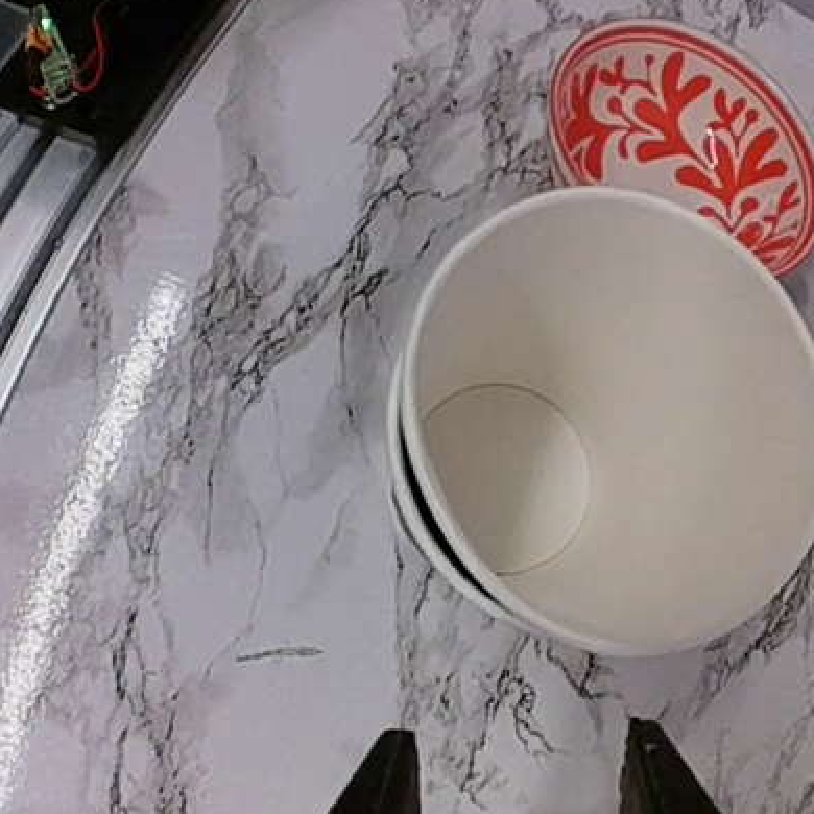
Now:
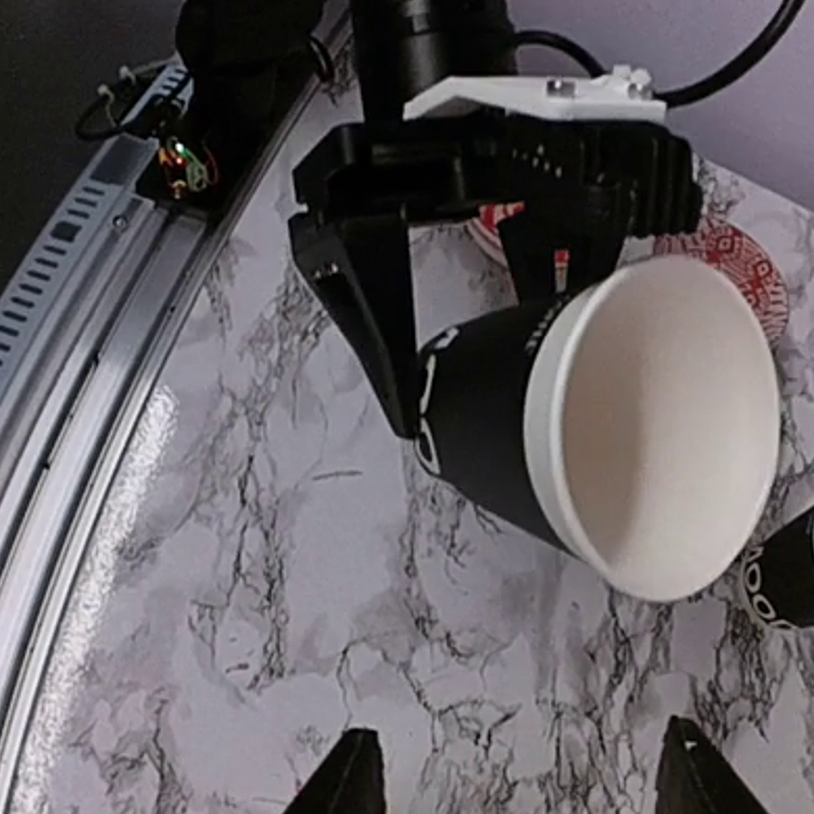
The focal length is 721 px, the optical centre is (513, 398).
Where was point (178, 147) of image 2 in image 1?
[45, 23]
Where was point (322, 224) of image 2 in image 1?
moved
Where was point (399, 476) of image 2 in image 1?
[388, 659]
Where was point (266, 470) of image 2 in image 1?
[156, 640]
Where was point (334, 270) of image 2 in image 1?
moved
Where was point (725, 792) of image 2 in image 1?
on the gripper
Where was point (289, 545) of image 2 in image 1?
[195, 769]
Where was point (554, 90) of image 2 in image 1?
moved
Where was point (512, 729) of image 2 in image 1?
out of view
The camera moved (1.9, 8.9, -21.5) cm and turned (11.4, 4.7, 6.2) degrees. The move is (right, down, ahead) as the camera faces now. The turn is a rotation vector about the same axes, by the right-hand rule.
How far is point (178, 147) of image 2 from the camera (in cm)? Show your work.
Match in image 1: (45, 23)
Lens distortion: too large to triangulate
Estimated depth ≈ 43.2 cm
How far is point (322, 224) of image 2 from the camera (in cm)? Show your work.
Match in image 1: it moved, so can't triangulate
Estimated depth ≈ 21.6 cm
